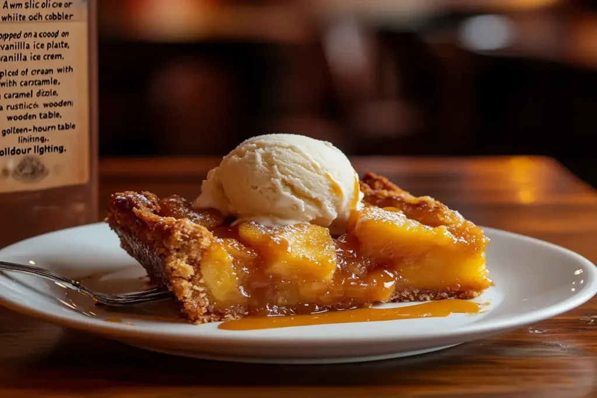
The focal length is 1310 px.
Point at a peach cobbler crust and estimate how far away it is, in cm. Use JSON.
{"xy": [196, 242], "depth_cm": 45.3}
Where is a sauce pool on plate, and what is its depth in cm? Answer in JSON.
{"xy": [355, 316], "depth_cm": 46.1}
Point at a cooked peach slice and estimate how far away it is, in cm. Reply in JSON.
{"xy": [394, 234], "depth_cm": 47.9}
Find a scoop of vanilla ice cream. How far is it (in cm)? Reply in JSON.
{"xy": [283, 183], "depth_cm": 48.8}
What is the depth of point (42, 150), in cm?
56.0
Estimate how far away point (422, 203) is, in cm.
51.2
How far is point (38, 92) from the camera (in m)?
0.55
